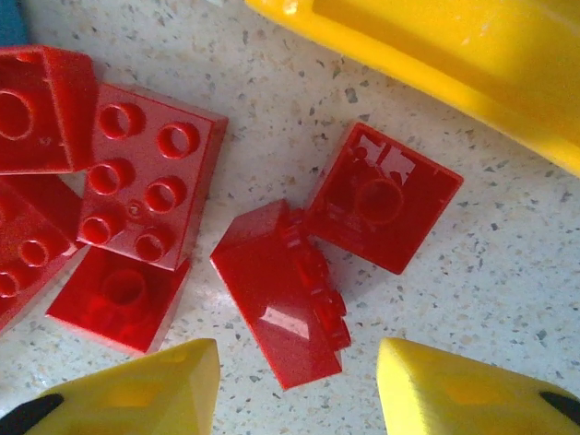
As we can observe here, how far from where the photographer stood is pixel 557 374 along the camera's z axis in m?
0.14

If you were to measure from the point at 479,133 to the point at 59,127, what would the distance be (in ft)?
0.39

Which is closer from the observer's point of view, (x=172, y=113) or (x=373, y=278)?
(x=172, y=113)

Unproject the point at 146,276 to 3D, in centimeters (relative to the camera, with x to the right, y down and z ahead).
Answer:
(-4.7, 1.9, 11.8)

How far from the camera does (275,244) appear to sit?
9.4 cm

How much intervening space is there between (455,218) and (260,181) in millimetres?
66

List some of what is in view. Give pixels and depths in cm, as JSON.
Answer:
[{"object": "red brick", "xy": [277, 292], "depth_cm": 9.8}]

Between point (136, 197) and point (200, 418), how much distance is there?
0.199 ft

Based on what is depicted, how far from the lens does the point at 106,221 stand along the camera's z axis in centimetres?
10.1

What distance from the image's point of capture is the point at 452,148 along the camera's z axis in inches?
4.44

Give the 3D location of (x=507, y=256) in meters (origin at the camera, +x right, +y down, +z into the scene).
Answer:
(0.075, 0.014, 0.123)

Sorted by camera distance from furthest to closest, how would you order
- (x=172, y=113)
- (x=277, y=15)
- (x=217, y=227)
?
(x=217, y=227) > (x=172, y=113) > (x=277, y=15)

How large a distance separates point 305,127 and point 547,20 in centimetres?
6.4

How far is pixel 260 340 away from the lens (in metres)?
0.10

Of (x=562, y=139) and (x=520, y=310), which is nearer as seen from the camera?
(x=562, y=139)

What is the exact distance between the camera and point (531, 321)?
130 mm

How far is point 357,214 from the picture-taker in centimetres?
9.8

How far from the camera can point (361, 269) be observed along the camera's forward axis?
128mm
